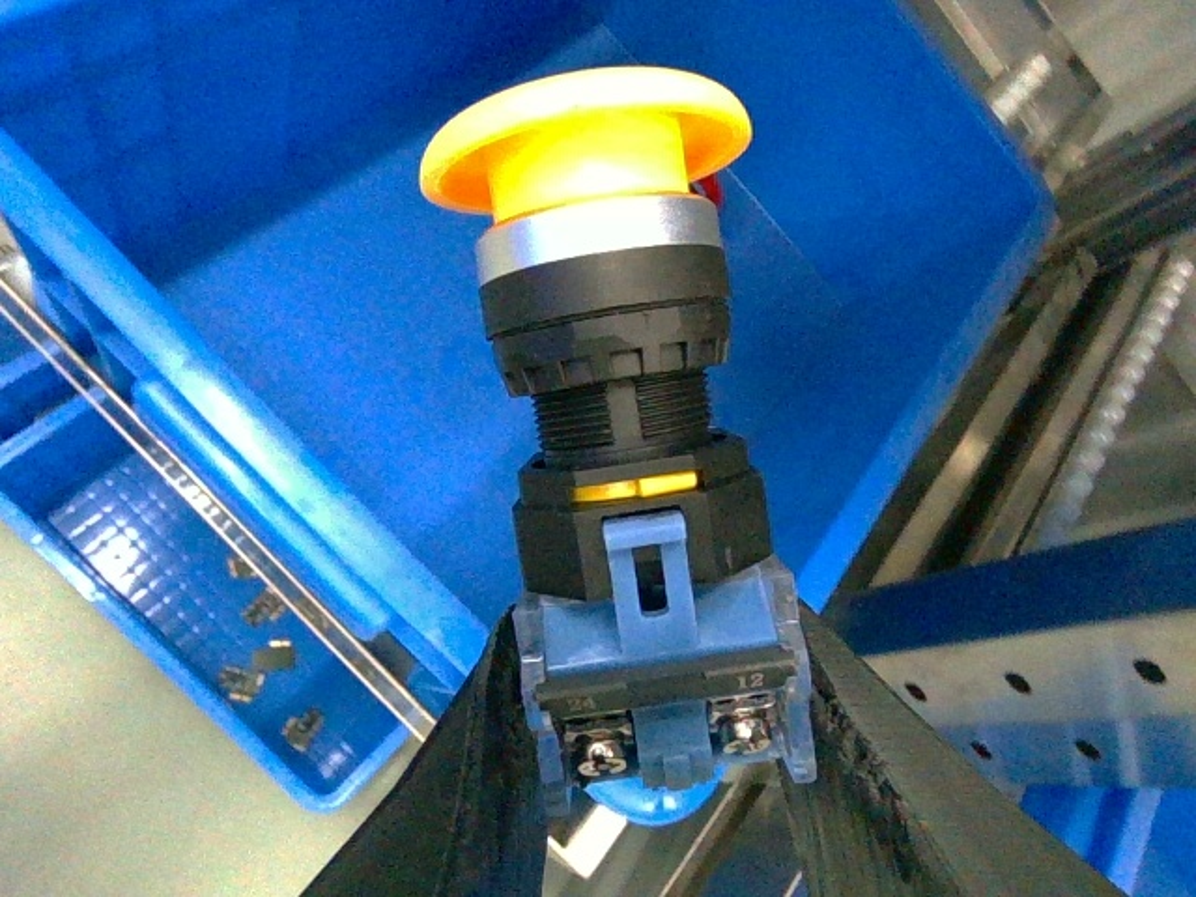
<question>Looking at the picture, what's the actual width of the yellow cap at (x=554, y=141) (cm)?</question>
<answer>1.2 cm</answer>
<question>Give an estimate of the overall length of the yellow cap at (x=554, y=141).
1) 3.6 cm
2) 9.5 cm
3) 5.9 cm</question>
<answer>1</answer>
